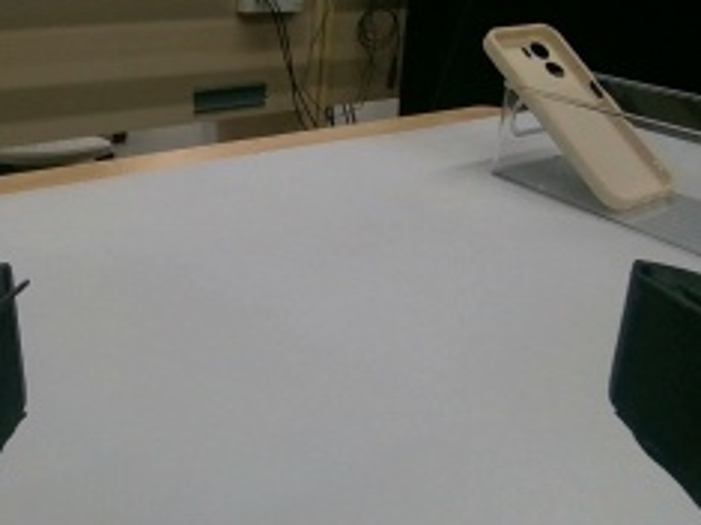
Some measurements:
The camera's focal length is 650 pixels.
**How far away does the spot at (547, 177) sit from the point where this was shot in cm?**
51.5 centimeters

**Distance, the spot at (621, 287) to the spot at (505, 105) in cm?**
19.1 centimeters

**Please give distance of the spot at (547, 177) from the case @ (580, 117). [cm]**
4.9 centimeters

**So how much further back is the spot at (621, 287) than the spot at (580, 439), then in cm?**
11.9 centimeters

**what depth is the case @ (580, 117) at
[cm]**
50.8 centimeters

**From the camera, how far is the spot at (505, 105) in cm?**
51.7 centimeters

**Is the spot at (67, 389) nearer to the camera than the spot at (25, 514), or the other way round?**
The spot at (25, 514)

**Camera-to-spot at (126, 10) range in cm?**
138.8 centimeters

